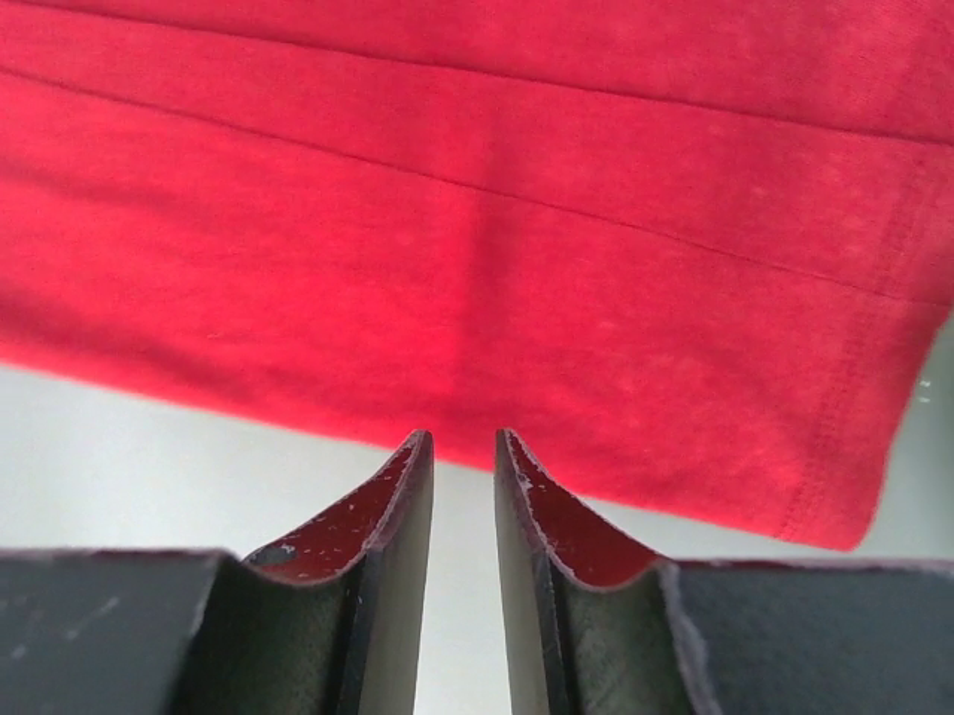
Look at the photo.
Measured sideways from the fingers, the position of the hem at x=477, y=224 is 0.4 cm right.
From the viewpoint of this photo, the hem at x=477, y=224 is 16.7 cm away.
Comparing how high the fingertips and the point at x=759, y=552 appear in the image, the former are higher.
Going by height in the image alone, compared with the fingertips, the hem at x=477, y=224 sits higher.
